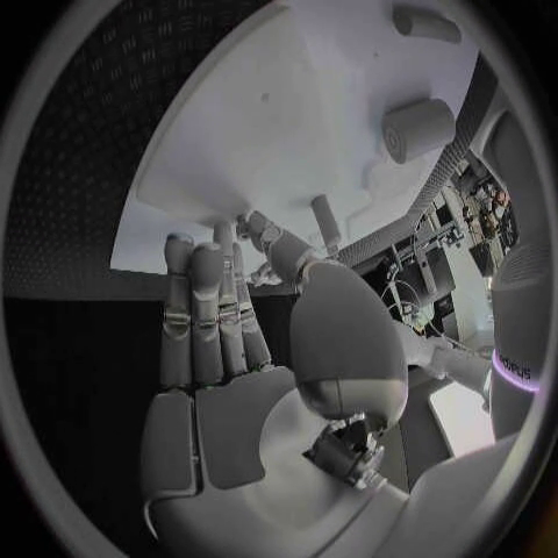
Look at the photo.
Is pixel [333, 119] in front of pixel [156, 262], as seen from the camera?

Yes

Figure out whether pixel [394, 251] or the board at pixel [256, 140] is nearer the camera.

The board at pixel [256, 140]

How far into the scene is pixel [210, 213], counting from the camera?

10.9 centimeters

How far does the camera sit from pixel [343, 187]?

15.2 centimeters

